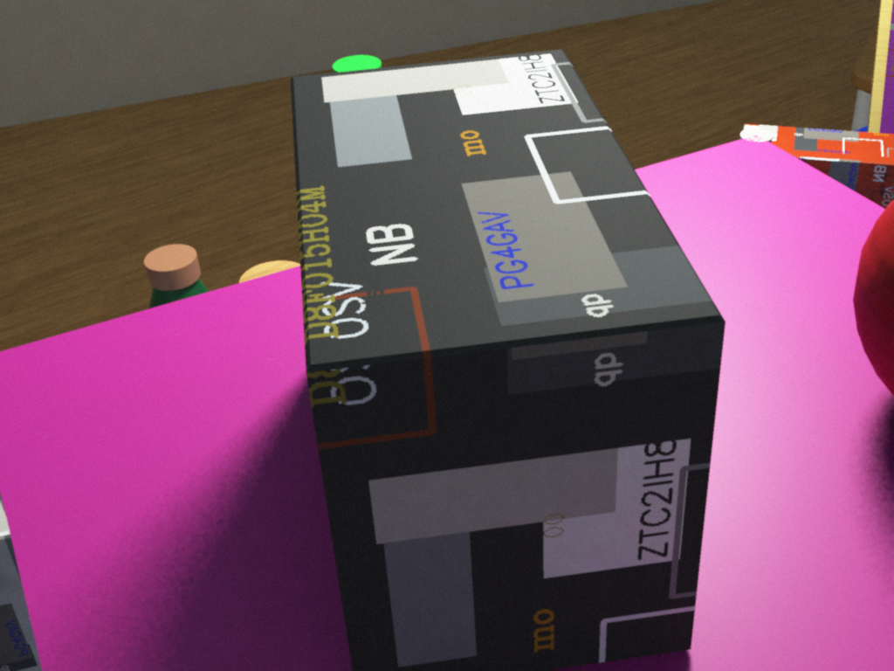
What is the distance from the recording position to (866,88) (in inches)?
70.95

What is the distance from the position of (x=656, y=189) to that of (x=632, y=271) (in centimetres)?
19.0

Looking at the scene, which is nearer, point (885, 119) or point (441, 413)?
point (441, 413)

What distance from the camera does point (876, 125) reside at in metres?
0.966

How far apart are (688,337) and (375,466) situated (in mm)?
52

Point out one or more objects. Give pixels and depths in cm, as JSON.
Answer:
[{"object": "box", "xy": [498, 370], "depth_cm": 17.2}]

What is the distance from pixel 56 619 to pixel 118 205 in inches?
96.13

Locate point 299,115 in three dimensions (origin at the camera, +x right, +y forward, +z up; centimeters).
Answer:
(-3.1, 24.0, 4.6)

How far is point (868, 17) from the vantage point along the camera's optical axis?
325.0 centimetres

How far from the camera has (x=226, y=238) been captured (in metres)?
2.410

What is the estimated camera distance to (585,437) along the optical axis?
0.181 m

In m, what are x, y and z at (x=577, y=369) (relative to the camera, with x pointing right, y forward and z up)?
(0.020, 0.173, -0.005)

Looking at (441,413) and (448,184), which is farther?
(448,184)

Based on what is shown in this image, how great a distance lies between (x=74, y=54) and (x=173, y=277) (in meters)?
2.492

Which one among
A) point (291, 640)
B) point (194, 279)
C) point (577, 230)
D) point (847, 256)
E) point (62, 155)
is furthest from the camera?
point (62, 155)

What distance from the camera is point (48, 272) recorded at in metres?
2.334

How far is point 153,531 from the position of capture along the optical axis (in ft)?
0.820

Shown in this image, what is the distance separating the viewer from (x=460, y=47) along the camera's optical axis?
3230 millimetres
